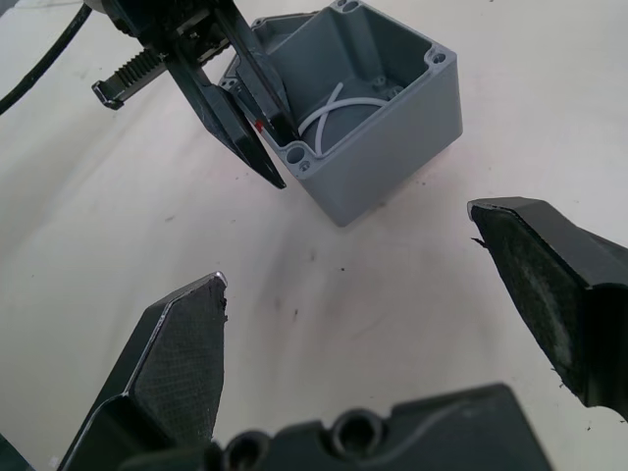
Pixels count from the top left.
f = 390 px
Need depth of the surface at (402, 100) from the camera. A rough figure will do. 14 cm
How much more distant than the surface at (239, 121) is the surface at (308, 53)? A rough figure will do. 3 cm
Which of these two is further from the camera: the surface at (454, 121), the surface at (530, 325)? The surface at (454, 121)
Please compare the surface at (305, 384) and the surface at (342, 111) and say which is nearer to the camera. The surface at (305, 384)
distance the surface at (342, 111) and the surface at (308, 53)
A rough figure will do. 3 cm
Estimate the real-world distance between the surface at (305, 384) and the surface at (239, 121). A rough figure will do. 11 cm
